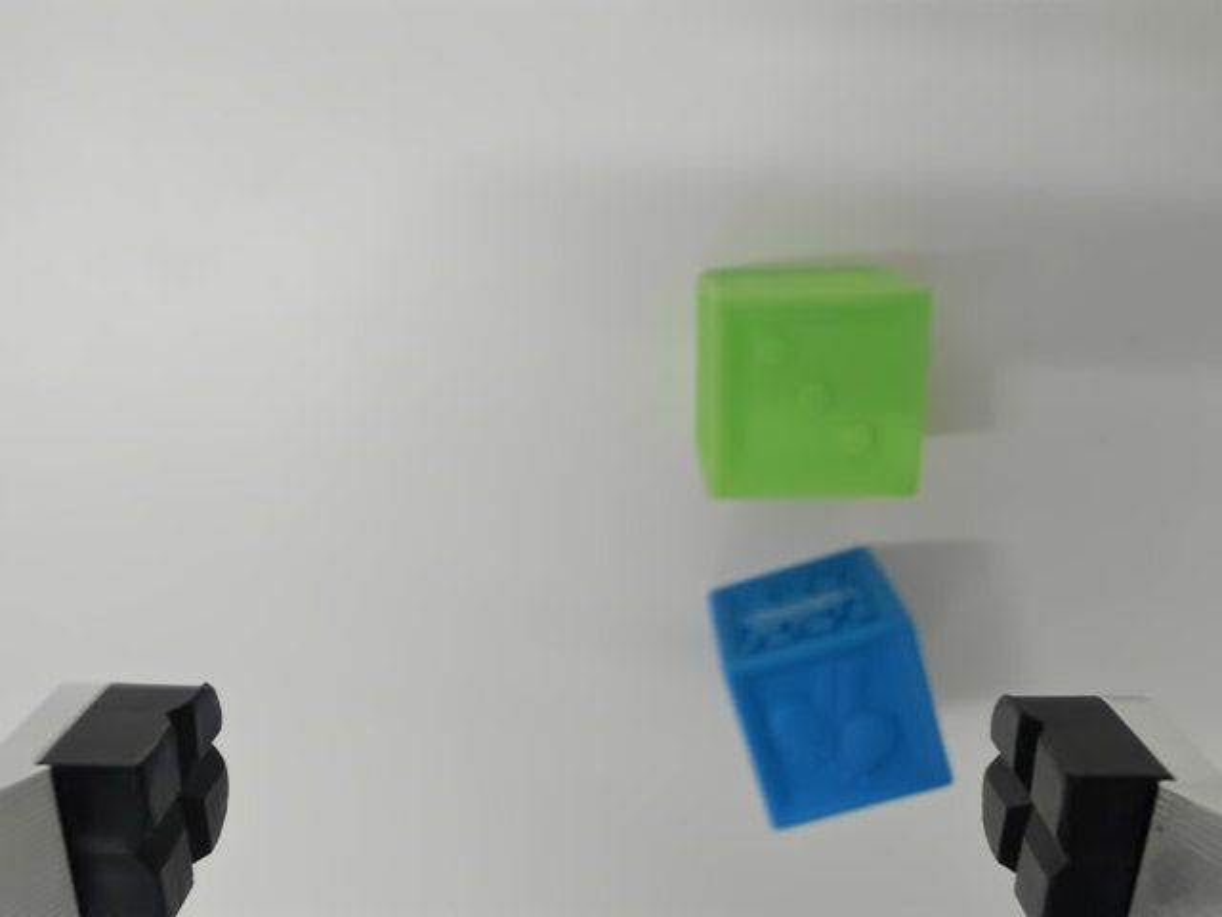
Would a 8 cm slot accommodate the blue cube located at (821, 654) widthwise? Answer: Yes.
